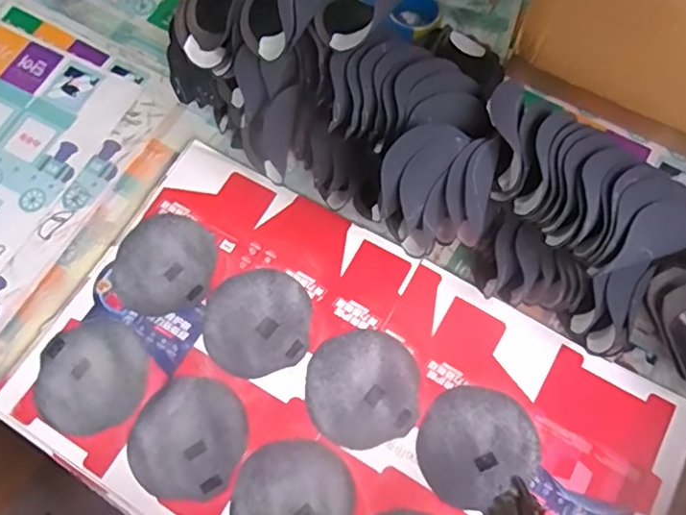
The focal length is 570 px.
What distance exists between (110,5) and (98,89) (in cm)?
20.1

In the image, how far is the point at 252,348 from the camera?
0.768m

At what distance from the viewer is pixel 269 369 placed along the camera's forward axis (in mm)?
759

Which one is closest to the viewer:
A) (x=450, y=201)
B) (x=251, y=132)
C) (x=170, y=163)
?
(x=450, y=201)

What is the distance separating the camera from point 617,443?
0.729 meters

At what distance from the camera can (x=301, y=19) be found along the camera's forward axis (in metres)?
0.697

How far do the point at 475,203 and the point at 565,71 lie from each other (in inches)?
11.64

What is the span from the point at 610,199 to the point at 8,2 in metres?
1.067

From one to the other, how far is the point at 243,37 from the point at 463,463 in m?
0.605

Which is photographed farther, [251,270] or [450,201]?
[251,270]

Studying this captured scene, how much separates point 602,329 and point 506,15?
1.947ft

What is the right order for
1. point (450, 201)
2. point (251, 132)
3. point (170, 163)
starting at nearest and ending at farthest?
1. point (450, 201)
2. point (251, 132)
3. point (170, 163)

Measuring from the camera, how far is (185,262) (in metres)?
0.816

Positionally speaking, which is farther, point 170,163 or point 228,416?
point 170,163

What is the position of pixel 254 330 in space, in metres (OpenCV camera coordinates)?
(-0.121, 0.099, 0.778)

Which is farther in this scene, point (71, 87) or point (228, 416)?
point (71, 87)

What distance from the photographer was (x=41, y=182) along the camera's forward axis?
87.5 cm

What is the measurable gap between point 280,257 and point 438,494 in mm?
375

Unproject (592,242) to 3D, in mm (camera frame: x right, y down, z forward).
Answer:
(286, -17, 663)

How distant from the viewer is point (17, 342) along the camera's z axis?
30.89 inches

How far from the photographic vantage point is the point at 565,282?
0.736 m

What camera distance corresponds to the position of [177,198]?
0.854 meters

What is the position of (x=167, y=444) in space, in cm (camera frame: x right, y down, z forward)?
(-22.3, 23.6, 71.7)
